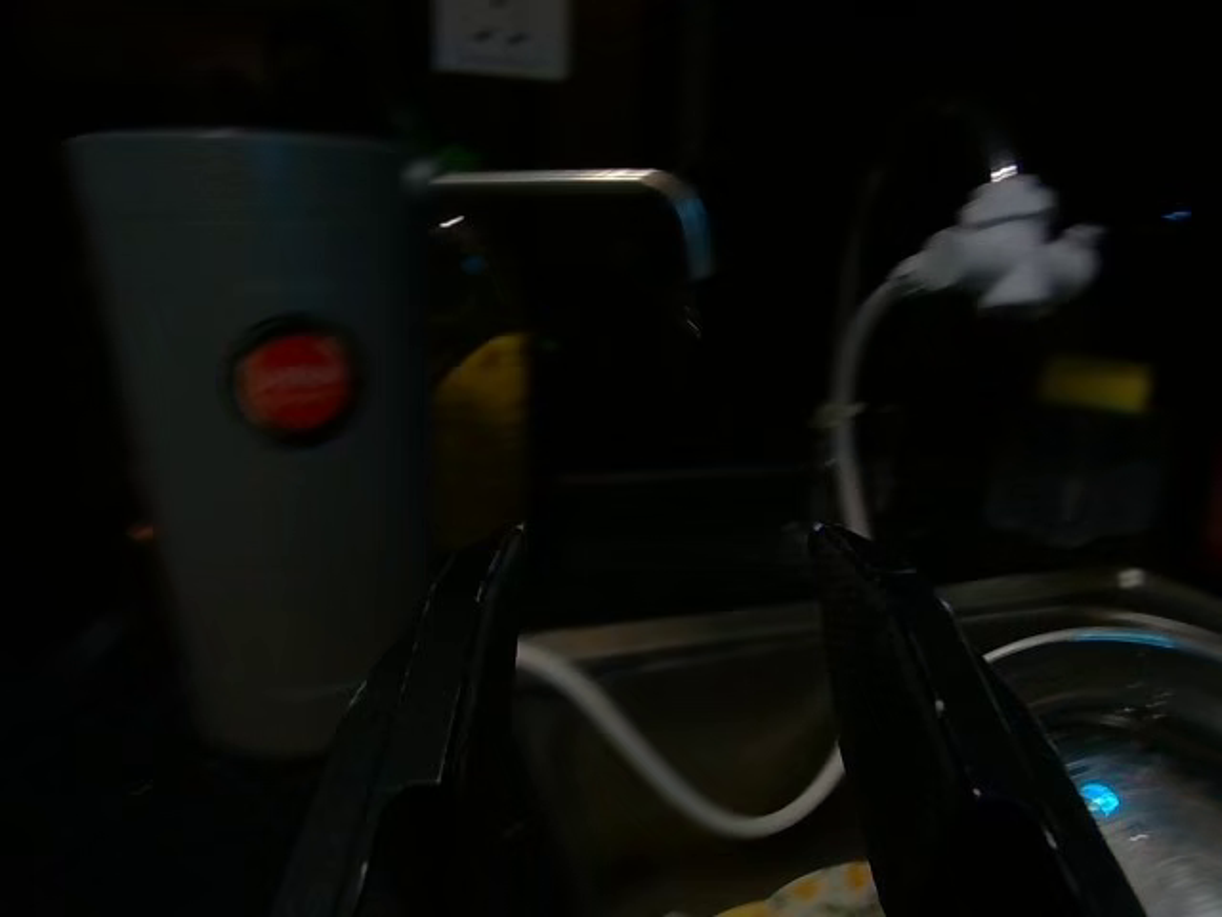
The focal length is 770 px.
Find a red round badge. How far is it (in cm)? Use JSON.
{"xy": [294, 381], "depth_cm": 27.0}
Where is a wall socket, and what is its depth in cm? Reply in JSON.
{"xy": [482, 37], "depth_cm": 45.6}
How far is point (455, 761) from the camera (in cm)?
6.6
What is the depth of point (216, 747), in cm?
31.6
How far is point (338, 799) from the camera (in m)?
0.062
